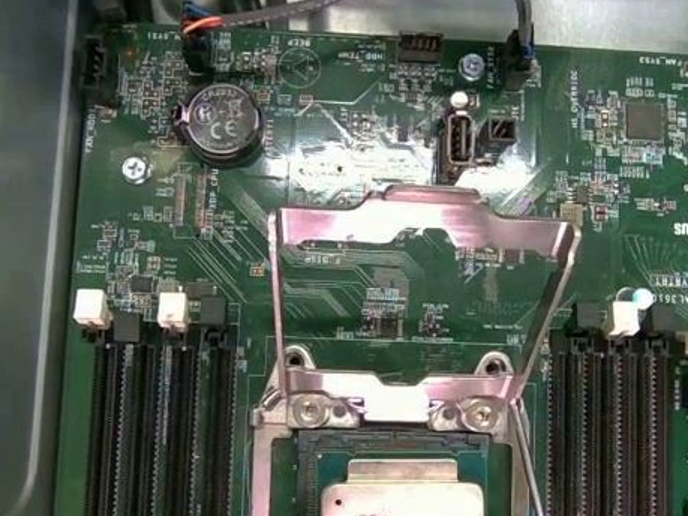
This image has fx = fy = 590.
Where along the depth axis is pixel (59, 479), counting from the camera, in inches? Approximately 6.1 inches
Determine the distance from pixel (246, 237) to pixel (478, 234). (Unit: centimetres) Approximately 7.5 centimetres
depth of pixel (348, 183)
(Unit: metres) Approximately 0.171 metres
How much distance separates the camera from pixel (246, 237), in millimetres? Approximately 168 millimetres
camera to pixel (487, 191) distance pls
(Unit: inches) Approximately 6.7 inches
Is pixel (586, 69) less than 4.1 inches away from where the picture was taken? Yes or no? No
